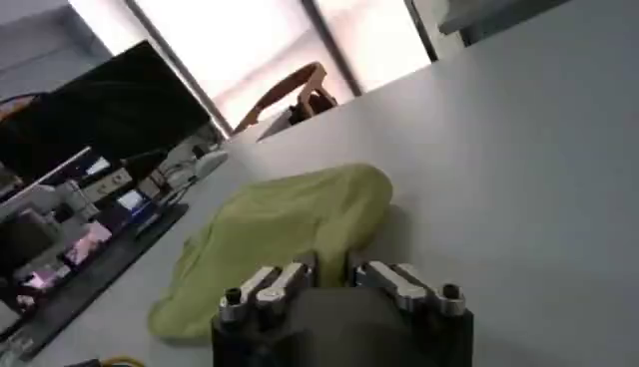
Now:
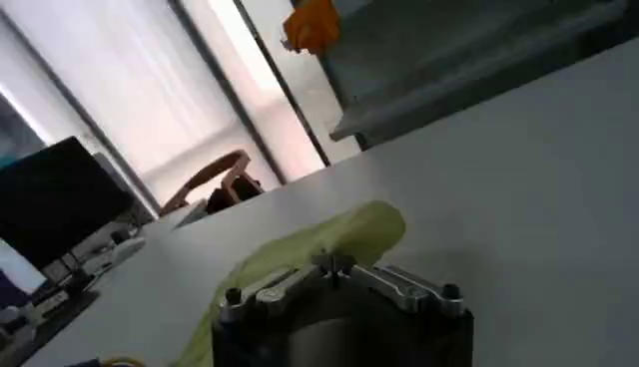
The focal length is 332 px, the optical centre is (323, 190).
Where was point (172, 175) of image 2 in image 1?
[243, 94]
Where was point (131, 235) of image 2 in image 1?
[211, 150]
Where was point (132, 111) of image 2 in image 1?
[199, 24]
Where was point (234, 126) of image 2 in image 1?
[308, 35]
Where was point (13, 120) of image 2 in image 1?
[92, 41]
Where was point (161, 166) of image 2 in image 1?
[232, 86]
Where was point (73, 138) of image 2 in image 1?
[145, 42]
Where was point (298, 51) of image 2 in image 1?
out of view
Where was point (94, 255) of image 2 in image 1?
[178, 169]
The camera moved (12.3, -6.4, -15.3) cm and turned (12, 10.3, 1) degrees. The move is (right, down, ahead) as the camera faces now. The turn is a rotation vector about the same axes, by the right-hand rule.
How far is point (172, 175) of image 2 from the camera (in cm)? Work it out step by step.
Same point in image 1: (243, 94)
Lens distortion: small
Corrected for the turn = (243, 94) rotated by (-12, -10.3, -1) degrees = (179, 165)
Shift in y = 165 - 175 = -10 px
Pixels from centre = 165 - 190 = -25 px
Depth = (focal length * move down - pixels from centre * move ahead) / shift = (332 * (-6.4) - (-25) * (-15.3)) / (-10) = (-2124.8 - 382.5) / (-10) = -2507.3 / (-10) = 250.7 cm
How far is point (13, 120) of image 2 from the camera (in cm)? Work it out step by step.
Same point in image 1: (92, 41)
Lens distortion: small
Corrected for the turn = (92, 41) rotated by (-12, -10.3, -1) degrees = (10, 107)
Shift in y = 107 - 120 = -13 px
Pixels from centre = 107 - 190 = -83 px
Depth = (focal length * move down - pixels from centre * move ahead) / shift = (332 * (-6.4) - (-83) * (-15.3)) / (-13) = (-2124.8 - 1269.9) / (-13) = -3394.7 / (-13) = 261.1 cm
